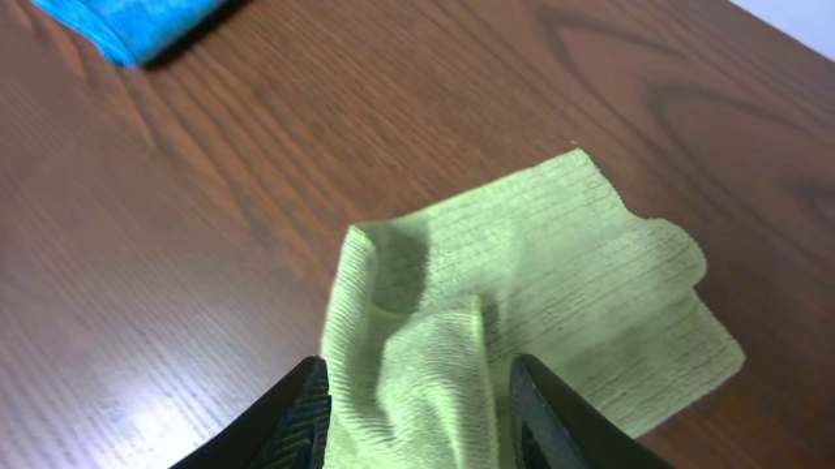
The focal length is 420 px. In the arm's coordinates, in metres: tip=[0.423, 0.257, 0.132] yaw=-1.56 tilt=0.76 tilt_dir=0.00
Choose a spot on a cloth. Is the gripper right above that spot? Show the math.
Cloth: at (548, 300)
Where the gripper would land: (411, 383)
Offset right in the image ~ 0.078 m
Offset up in the image ~ 0.045 m
Image right, in the arm's axes = (cos(yaw), sin(yaw)) = (cos(-1.56), sin(-1.56)) = (0.011, -1.000)
Image up, in the arm's axes = (-sin(yaw), cos(yaw)) = (1.000, 0.011)
Move = offset right * image right + offset up * image up = 0.078 * (0.011, -1.000) + 0.045 * (1.000, 0.011) = (0.046, -0.078) m
New position = tip + move = (0.423, 0.257) + (0.046, -0.078) = (0.469, 0.179) m
Distance to move = sqrt(0.046**2 + (-0.078)**2) = 0.091 m
Lined up (within 0.02 m)? 0.091 >= 0.02, so no
